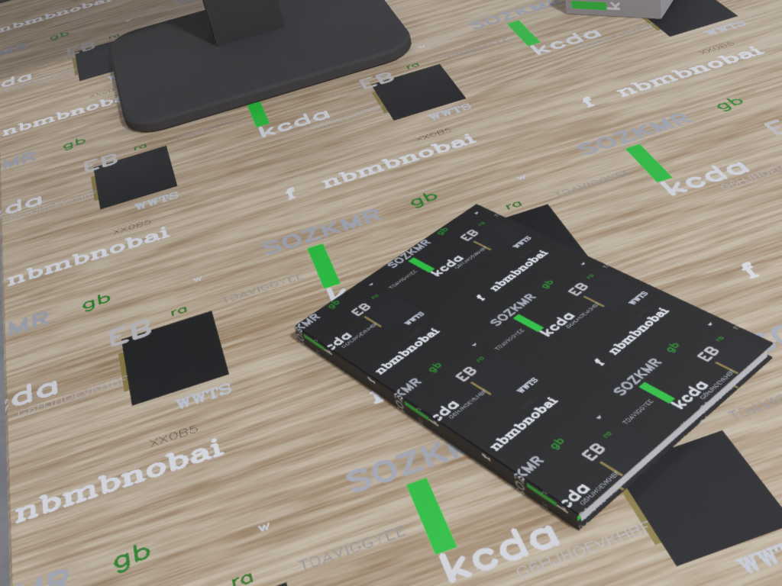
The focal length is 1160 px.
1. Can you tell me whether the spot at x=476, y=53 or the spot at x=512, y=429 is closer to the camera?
the spot at x=512, y=429
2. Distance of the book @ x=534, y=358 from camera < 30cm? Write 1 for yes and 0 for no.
0
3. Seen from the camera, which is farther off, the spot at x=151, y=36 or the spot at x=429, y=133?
the spot at x=151, y=36
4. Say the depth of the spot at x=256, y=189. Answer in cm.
74.7cm
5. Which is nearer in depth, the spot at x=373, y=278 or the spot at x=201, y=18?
the spot at x=373, y=278
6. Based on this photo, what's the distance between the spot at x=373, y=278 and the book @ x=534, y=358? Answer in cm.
11.4cm
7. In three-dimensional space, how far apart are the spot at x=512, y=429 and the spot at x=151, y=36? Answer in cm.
55.3cm
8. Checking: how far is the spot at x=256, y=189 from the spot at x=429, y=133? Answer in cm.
11.9cm
